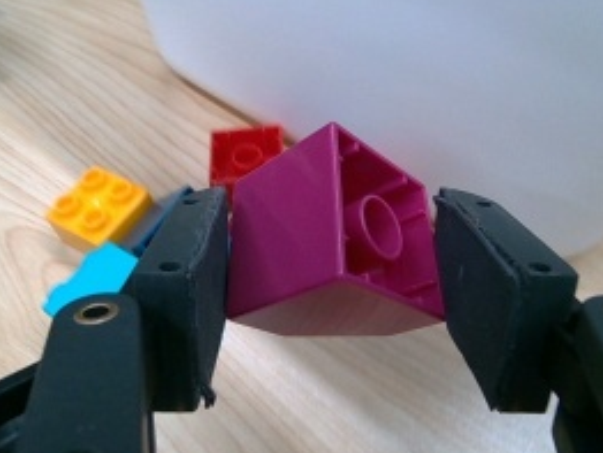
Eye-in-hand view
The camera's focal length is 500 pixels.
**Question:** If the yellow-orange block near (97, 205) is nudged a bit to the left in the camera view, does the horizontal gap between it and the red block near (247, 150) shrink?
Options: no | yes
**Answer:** no

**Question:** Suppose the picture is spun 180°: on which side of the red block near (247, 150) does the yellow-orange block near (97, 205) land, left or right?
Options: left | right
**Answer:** right

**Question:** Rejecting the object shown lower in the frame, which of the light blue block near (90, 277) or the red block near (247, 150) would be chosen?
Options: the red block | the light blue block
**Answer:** the red block

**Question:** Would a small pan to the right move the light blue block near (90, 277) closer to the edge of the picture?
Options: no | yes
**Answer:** yes

